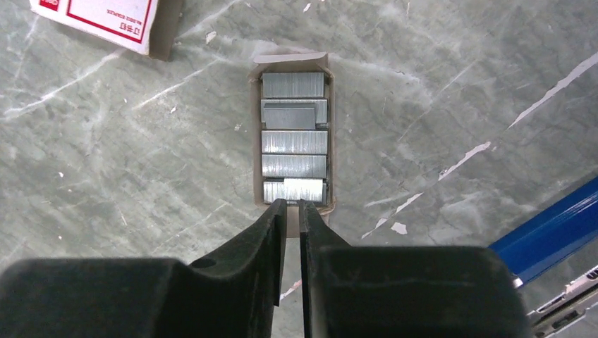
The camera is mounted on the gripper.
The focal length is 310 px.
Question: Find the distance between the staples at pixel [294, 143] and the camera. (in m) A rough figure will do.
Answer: 0.16 m.

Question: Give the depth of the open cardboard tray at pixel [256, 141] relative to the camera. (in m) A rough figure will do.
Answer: 0.17 m.

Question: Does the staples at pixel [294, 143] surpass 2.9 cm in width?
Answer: No.

